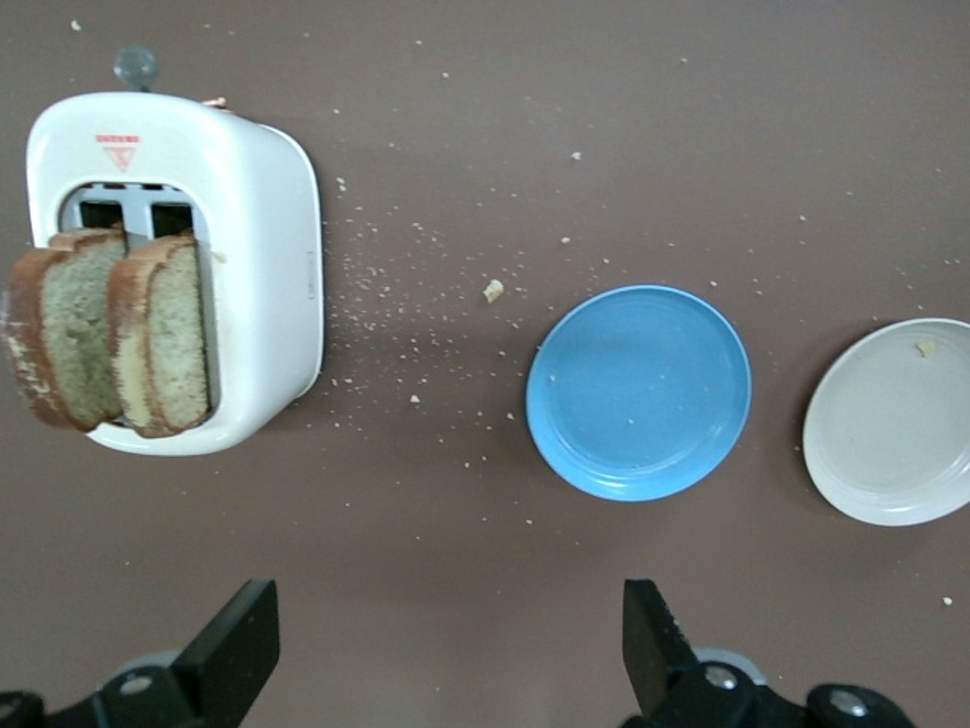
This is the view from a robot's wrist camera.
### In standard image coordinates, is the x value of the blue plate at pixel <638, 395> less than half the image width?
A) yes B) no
B)

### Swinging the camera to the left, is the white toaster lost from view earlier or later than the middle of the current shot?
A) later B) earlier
A)

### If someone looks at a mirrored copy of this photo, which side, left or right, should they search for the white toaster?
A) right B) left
A)

